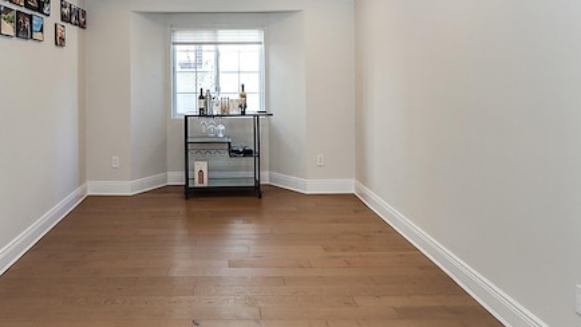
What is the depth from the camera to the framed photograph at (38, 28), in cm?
349.0
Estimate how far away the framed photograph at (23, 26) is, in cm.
321.7
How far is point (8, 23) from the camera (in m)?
2.985
